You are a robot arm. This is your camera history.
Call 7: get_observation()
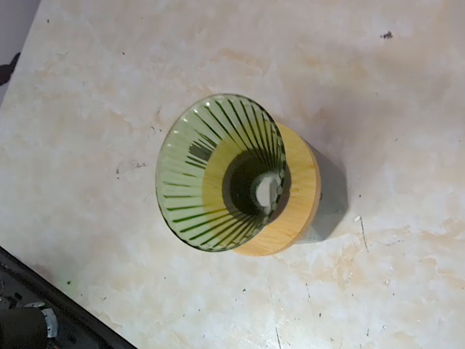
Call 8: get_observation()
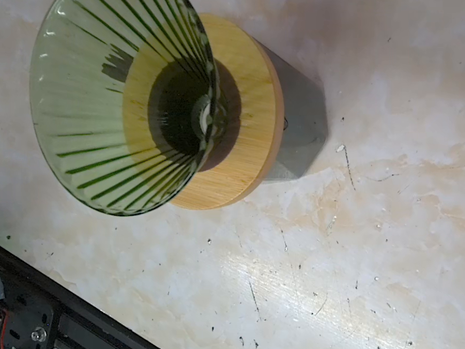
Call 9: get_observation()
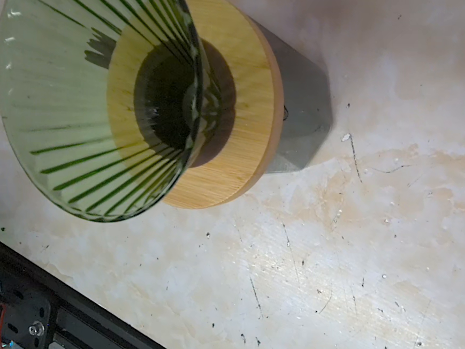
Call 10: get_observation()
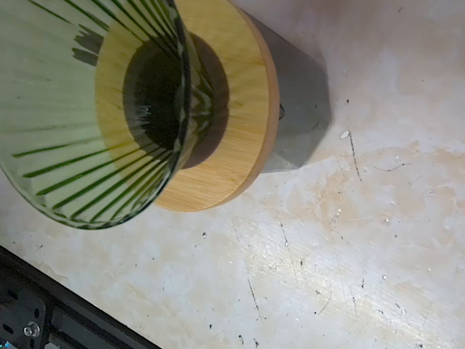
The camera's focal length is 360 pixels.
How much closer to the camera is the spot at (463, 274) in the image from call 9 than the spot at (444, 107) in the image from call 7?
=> 100 millimetres
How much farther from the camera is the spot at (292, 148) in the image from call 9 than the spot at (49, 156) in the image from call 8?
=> 89 millimetres
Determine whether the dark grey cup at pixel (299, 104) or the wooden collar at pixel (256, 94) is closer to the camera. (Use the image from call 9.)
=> the wooden collar
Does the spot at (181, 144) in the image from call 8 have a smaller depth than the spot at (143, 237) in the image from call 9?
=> yep
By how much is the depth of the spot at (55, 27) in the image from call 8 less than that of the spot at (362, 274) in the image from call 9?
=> 65 millimetres
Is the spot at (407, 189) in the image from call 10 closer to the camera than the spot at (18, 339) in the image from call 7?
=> yep
